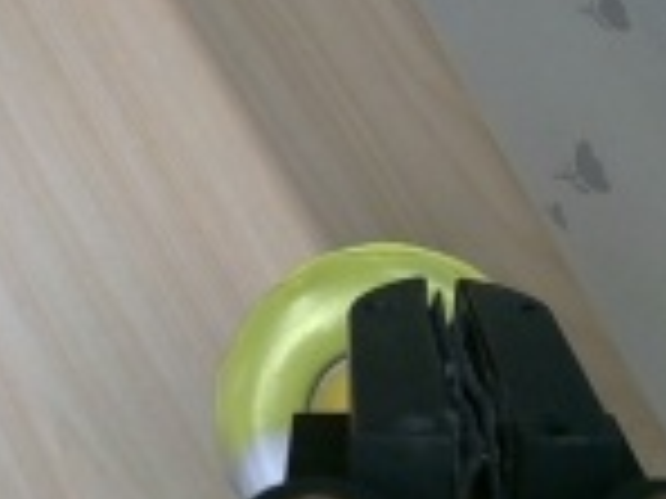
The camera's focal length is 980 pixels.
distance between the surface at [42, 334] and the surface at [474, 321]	0.30 m
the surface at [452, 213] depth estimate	0.39 m
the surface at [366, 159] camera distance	0.40 m
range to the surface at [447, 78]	0.40 m
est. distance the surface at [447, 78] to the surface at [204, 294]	0.13 m
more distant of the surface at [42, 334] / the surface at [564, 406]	the surface at [42, 334]
